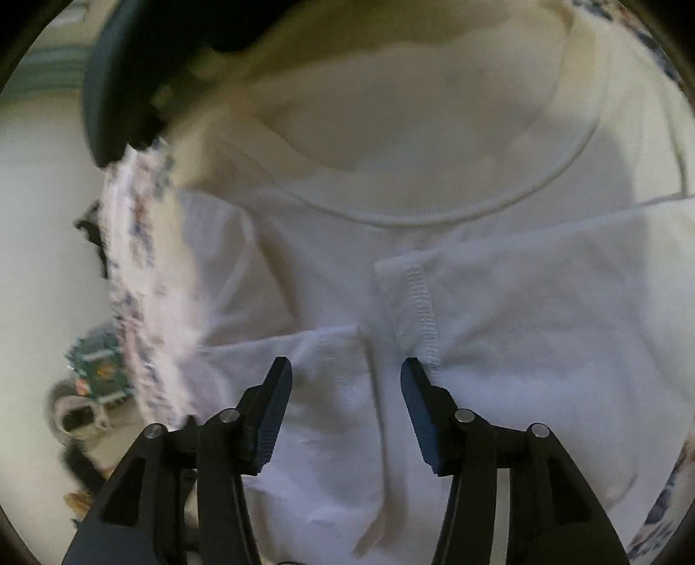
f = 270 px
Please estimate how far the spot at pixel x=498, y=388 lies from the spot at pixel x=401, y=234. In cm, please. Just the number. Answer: 8.3
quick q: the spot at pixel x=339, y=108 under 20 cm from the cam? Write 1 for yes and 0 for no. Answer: 1
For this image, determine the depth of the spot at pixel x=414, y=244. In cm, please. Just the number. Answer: 11.9
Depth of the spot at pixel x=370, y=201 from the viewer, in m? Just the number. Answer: 0.125
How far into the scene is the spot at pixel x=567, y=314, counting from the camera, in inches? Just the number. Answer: 3.3
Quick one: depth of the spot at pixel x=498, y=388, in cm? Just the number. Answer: 10.3
